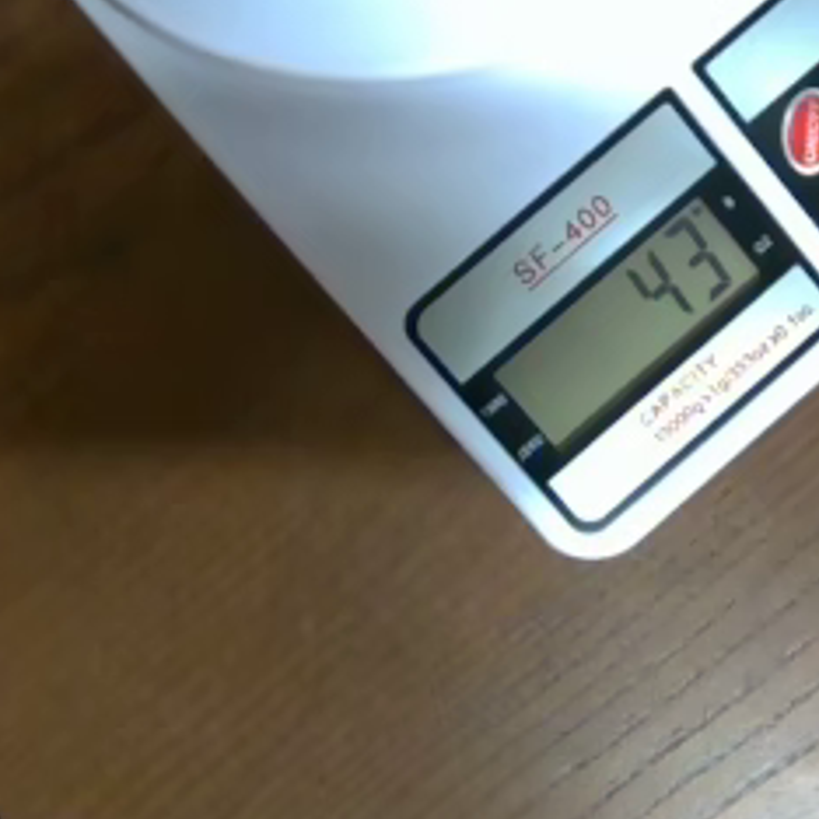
Is it true that the display is anywhere but the left half of the image?
yes
On which side should I place a label so it stays clear of the display, right or left?
left
